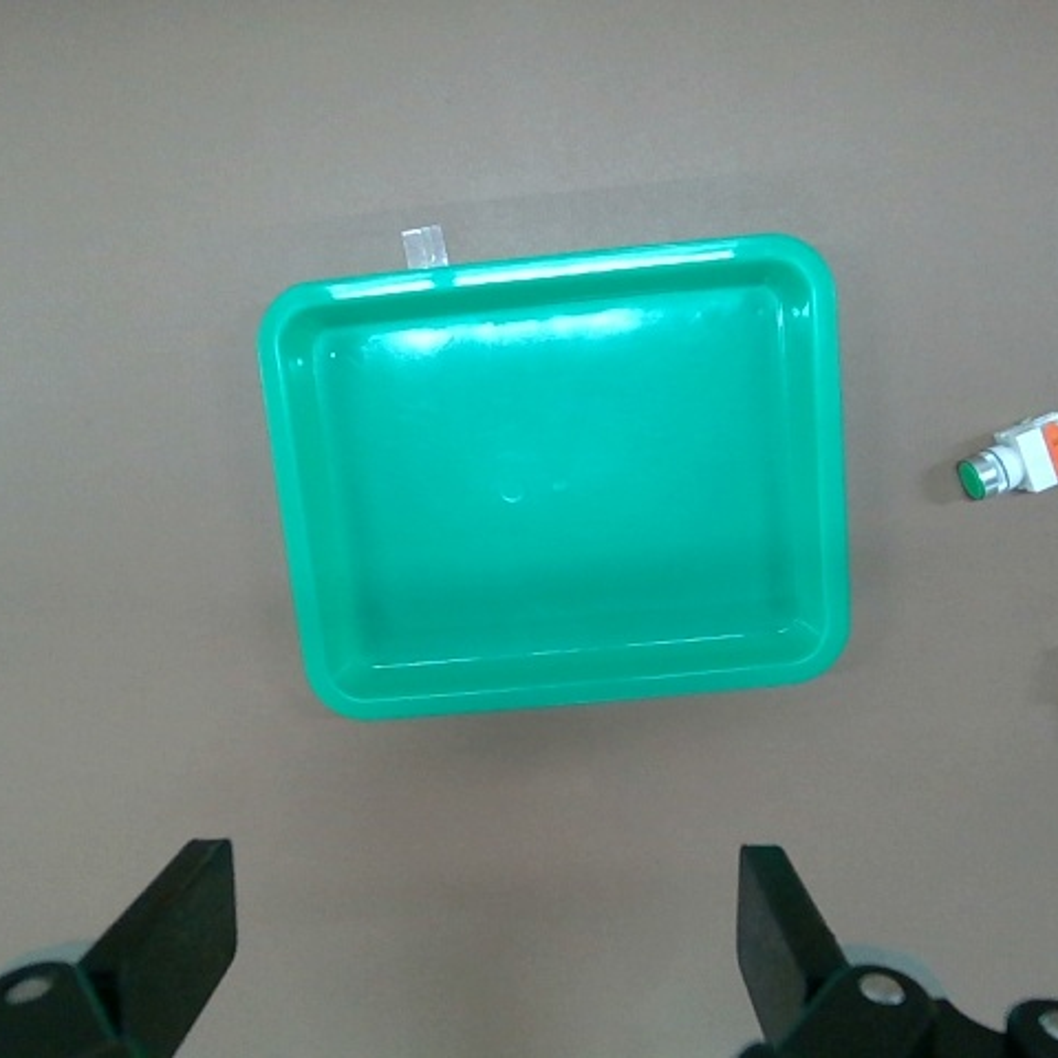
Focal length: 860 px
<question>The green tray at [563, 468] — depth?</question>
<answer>Maybe 527 mm.</answer>
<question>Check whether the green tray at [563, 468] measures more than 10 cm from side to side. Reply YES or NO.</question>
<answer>YES</answer>
